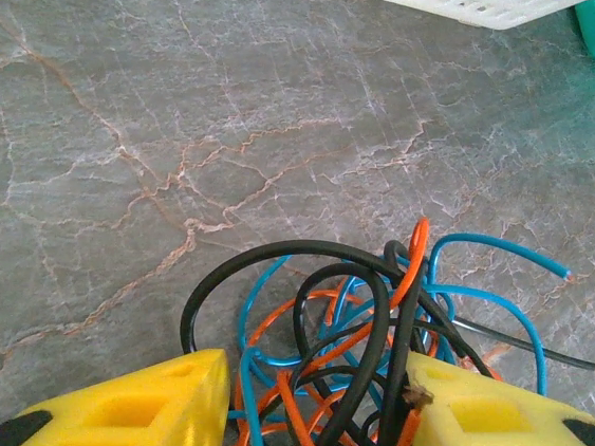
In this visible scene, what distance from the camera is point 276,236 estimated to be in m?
0.133

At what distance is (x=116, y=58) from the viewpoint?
12.4 cm

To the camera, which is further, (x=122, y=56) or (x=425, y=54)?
(x=425, y=54)

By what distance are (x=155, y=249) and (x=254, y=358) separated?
4.1cm

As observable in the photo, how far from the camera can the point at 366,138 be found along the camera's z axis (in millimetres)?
158

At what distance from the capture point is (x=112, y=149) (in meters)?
0.118

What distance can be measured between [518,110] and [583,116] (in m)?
0.057

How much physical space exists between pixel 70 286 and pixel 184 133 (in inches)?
2.13

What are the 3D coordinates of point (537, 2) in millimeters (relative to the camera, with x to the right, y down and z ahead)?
(99, -91, 168)

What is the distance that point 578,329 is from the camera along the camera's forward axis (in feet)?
0.614

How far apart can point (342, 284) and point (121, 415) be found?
0.259ft

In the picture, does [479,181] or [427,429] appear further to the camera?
[479,181]

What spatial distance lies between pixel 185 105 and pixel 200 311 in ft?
0.208

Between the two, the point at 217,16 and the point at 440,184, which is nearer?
the point at 217,16

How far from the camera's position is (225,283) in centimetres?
12.3

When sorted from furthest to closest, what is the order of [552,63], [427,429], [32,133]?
[552,63]
[32,133]
[427,429]

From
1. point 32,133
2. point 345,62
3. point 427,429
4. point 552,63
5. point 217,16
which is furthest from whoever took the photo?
point 552,63

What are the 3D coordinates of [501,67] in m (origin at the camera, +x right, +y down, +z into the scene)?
(0.103, -0.079, 0.207)

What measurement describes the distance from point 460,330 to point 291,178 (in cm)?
8.7

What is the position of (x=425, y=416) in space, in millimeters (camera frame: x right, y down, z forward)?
(21, 31, 66)

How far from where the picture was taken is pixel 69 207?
110 millimetres

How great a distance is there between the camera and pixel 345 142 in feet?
0.503

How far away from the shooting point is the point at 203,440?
76 millimetres
